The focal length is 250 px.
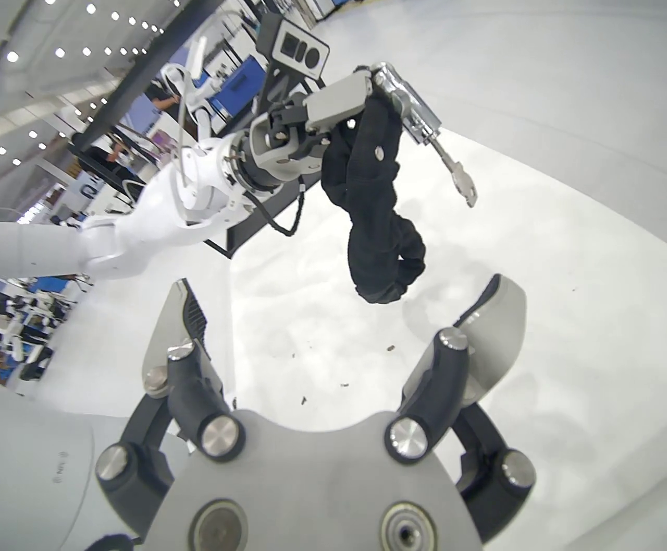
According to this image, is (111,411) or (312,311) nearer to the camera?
(312,311)

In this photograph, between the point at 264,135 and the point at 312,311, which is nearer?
the point at 264,135

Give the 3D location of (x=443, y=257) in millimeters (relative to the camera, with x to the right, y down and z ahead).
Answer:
(173, -6, 355)

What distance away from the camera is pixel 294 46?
0.22m

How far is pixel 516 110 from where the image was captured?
1230 mm

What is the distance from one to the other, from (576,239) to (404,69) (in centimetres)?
260.4

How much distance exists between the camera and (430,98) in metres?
1.73

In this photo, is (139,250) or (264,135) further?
(139,250)

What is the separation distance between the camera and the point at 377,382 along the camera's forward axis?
31.7 cm

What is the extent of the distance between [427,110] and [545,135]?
1.42m

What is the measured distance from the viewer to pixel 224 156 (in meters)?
0.26

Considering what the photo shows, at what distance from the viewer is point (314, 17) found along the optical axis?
4.42 meters

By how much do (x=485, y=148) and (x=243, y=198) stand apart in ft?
1.31

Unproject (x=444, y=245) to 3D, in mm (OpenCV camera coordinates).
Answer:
(178, -24, 363)

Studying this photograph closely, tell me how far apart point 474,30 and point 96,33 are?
6161 mm

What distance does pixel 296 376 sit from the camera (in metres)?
0.39

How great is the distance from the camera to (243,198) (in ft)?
0.96
